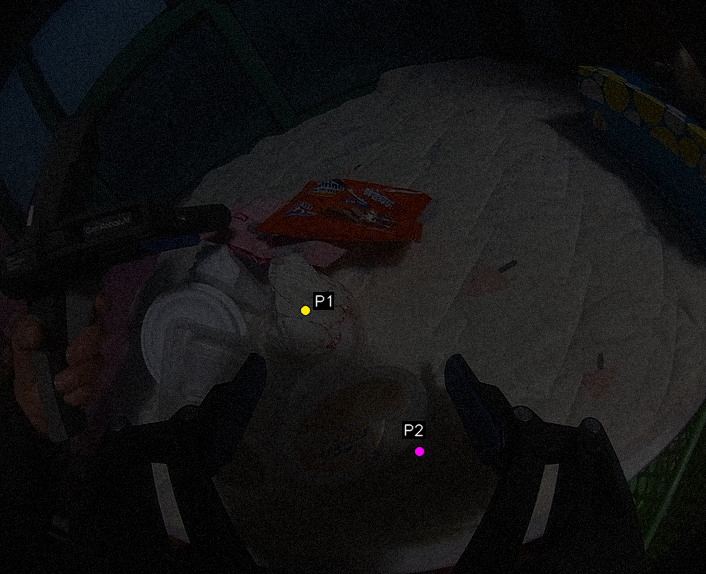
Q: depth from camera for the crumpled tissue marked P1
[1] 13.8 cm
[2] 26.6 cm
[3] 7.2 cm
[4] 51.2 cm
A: 1
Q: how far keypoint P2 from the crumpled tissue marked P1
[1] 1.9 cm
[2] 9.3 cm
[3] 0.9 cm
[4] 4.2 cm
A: 2
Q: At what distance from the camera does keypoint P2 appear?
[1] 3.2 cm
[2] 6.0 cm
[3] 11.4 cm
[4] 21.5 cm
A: 3
